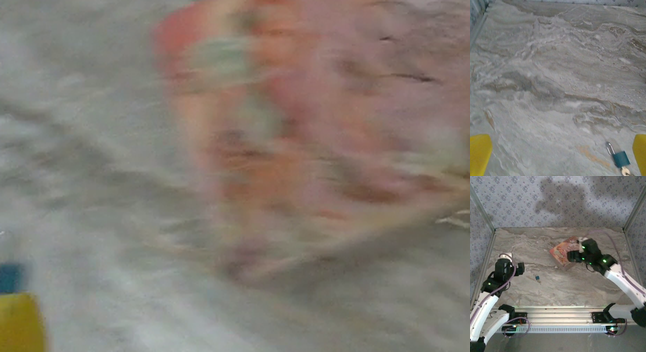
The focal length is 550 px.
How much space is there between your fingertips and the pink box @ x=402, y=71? 22.0 cm
